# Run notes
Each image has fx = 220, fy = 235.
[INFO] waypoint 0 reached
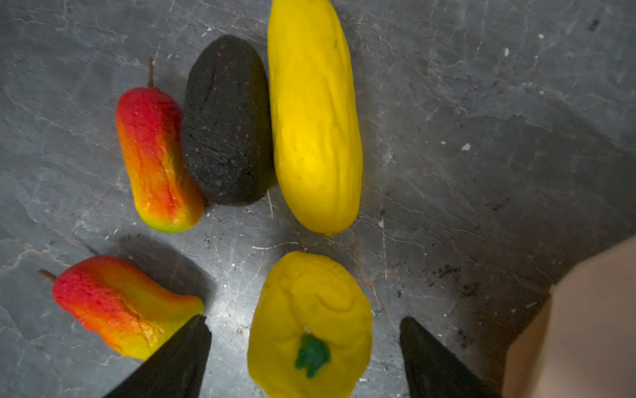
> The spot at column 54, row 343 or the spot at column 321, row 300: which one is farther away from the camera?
spot at column 54, row 343
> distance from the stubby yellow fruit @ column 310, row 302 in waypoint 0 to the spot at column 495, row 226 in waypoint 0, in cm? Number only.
14.4
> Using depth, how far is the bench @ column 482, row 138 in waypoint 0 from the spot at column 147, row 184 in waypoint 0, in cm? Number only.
21.8
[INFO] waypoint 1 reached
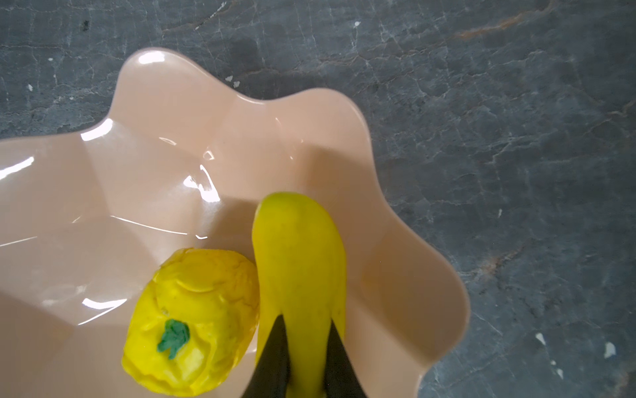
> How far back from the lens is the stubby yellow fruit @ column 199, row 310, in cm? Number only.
10.2
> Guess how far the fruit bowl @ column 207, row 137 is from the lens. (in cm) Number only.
13.3
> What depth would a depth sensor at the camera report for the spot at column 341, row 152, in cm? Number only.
11.4
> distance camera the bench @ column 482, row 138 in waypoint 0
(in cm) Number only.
15.6
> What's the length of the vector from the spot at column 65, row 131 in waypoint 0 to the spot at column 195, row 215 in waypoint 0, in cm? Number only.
11.7
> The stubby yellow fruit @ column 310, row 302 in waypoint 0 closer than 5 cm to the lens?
no
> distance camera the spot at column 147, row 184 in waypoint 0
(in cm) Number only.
12.8
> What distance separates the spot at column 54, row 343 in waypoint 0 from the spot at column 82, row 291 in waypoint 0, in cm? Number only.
7.4
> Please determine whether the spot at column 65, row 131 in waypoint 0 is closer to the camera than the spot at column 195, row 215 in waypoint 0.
no
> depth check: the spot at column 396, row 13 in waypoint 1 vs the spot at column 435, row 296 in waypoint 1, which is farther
spot at column 396, row 13 in waypoint 1
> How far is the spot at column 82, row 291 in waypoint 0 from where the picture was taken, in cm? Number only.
12.9
